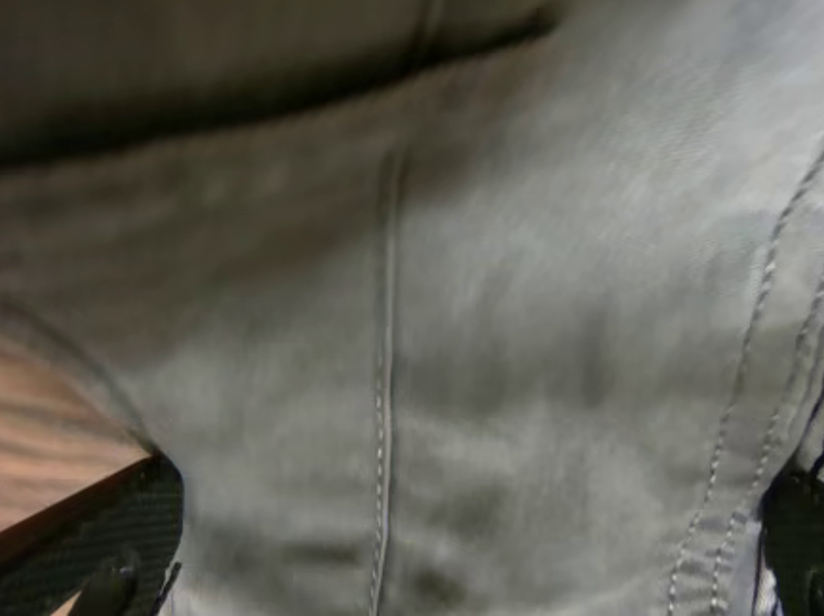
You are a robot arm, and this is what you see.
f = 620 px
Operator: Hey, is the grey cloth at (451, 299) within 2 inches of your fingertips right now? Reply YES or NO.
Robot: YES
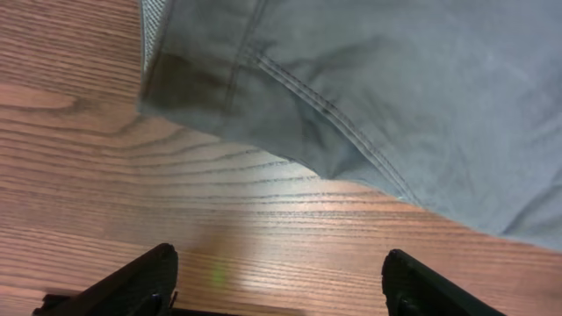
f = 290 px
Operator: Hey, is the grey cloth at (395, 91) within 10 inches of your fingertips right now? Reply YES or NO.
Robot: YES
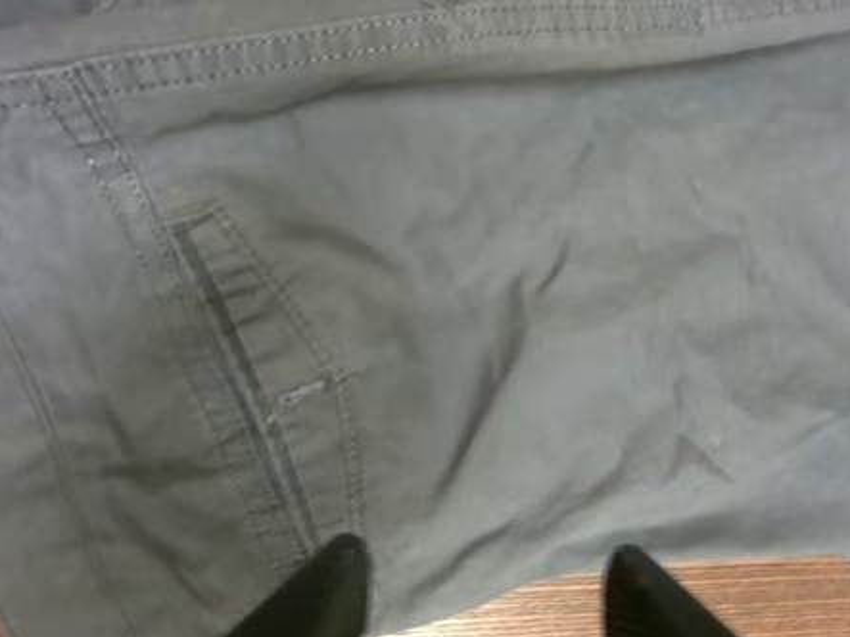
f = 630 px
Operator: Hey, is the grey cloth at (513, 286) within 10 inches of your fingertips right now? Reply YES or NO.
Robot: YES
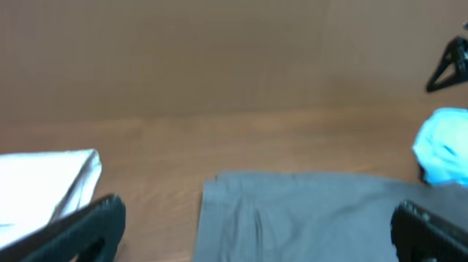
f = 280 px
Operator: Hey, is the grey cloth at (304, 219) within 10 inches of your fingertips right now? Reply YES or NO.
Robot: NO
